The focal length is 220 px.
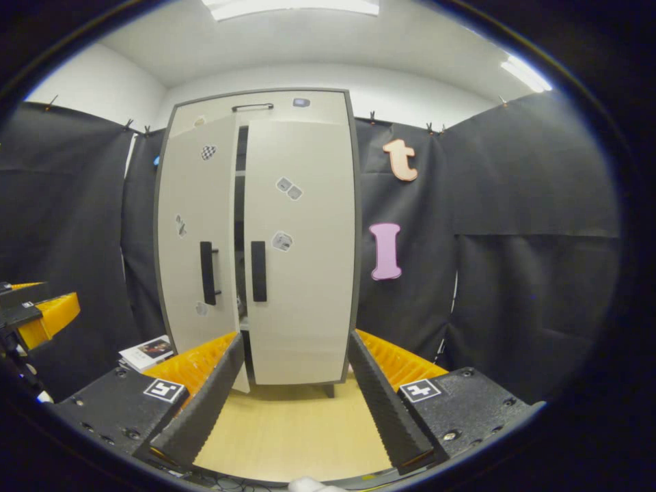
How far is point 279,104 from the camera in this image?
1.554 ft

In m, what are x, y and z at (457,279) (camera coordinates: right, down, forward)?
(0.763, 0.212, 1.103)

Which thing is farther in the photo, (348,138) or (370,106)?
(370,106)

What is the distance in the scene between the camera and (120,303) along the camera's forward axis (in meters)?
0.699

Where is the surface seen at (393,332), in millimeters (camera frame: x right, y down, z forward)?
(389, 547, 1125)

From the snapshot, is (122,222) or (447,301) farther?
(447,301)

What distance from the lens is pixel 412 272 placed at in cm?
112.7

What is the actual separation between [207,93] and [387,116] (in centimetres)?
132.7

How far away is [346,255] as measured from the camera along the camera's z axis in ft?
1.660

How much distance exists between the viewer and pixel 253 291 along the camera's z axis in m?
0.441

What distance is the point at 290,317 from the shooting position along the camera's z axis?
0.481m

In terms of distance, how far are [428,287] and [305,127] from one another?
108.5 centimetres

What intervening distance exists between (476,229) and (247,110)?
114.7 centimetres

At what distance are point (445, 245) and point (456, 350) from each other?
2.362 ft

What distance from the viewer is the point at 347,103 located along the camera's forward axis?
0.506m

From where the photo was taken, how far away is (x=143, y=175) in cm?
80.3

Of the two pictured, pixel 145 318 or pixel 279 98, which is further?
pixel 145 318
